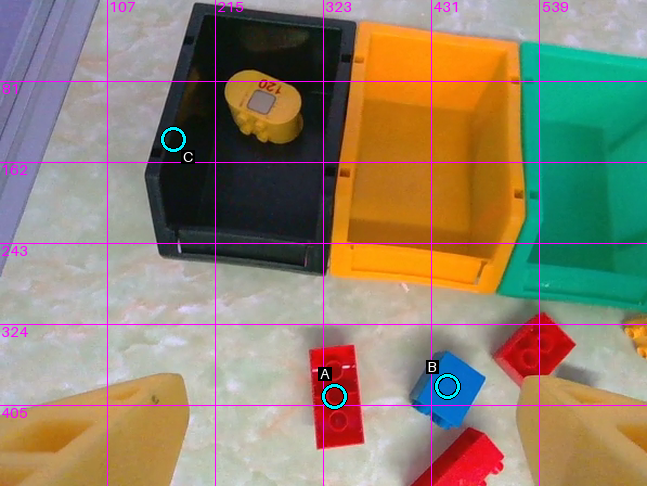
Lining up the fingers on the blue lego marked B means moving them 63 mm to the right and 153 mm down.
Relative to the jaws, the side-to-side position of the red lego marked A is 12 mm to the left.
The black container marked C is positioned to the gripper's left.
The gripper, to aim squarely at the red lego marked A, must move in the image down.
